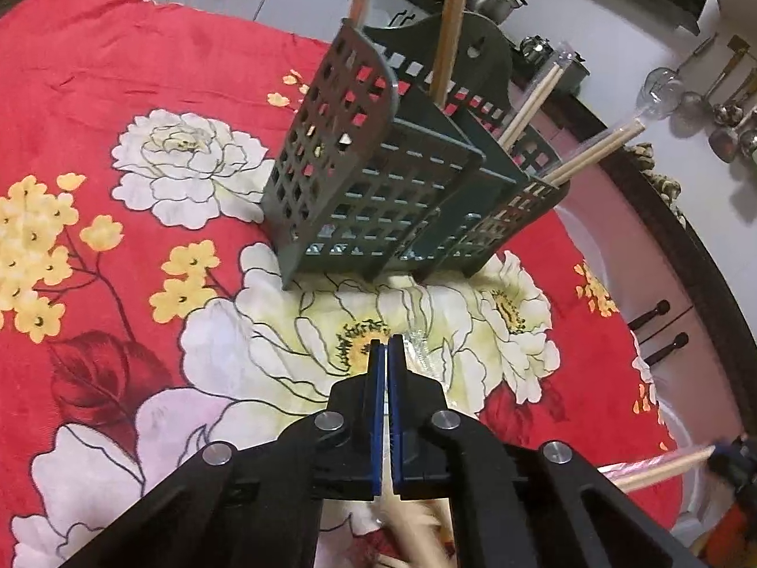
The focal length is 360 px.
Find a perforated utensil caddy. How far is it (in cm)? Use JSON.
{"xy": [378, 182], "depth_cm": 15.2}
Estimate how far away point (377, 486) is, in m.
0.063
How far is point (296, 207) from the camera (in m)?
0.174
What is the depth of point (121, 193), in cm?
15.2
